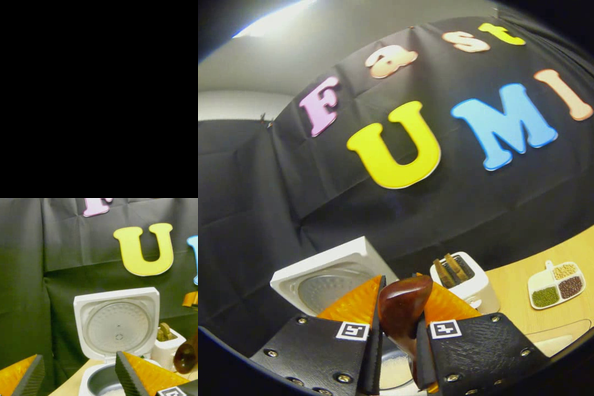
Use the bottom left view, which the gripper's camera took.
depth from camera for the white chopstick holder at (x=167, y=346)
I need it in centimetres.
56.6
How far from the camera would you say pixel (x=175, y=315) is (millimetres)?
874
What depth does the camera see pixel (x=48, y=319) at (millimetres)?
1049
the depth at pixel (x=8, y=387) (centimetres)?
8.1
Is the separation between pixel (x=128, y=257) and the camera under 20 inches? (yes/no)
no
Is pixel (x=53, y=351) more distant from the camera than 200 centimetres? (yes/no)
no
